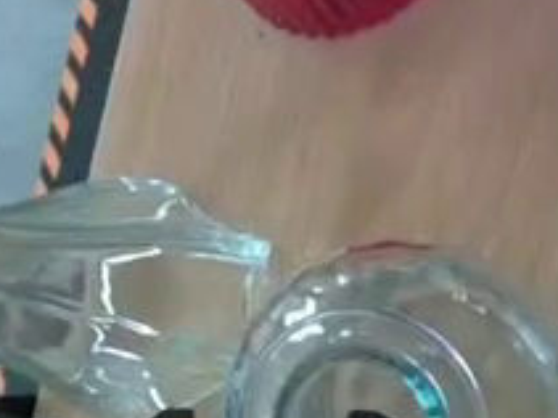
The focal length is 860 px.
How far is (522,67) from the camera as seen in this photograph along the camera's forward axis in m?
0.213

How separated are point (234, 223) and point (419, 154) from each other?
2.01 inches

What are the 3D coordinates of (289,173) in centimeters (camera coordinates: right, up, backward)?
(0.2, 0.9, -22.9)

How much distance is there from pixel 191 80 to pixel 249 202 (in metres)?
0.040

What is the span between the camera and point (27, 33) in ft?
4.926

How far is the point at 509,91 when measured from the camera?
21.3cm

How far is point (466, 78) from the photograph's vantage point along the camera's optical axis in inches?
8.55

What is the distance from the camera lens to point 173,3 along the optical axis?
0.248 m

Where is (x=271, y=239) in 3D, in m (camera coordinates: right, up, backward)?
(-0.003, -0.008, -0.226)

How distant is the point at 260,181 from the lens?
9.08 inches

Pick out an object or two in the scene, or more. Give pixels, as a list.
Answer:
- clear vase (408, 414)

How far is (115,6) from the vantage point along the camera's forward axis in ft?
4.754

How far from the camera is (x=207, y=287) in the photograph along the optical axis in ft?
0.679

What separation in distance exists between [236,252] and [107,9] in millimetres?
1310

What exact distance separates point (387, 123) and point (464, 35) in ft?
0.090
